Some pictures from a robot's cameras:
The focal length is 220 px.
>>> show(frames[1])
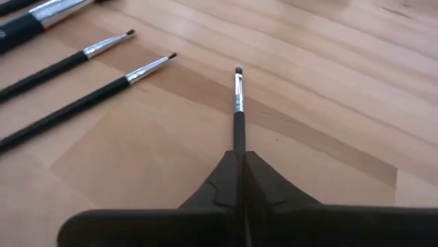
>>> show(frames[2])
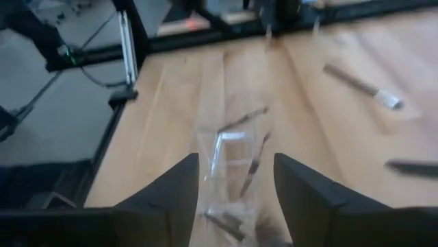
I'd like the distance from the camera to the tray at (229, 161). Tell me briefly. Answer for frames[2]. About 303 millimeters.
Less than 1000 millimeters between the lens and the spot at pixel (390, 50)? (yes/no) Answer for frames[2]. yes
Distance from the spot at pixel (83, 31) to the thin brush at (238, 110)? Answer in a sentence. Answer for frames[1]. They're about 112 millimeters apart.
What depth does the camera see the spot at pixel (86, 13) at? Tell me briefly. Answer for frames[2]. Estimated at 3709 millimeters.
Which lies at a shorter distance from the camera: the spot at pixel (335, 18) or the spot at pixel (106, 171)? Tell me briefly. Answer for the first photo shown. Looks like the spot at pixel (106, 171).
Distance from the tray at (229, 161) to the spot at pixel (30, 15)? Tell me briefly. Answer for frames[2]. Close to 563 millimeters.
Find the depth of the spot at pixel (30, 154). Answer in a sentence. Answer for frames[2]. That's 1651 millimeters.
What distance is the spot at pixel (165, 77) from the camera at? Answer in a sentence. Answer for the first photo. It's 127 millimeters away.
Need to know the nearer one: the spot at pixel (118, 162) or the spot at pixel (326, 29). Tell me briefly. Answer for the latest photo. Going with the spot at pixel (118, 162).
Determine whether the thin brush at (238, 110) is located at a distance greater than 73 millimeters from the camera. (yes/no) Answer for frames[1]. yes
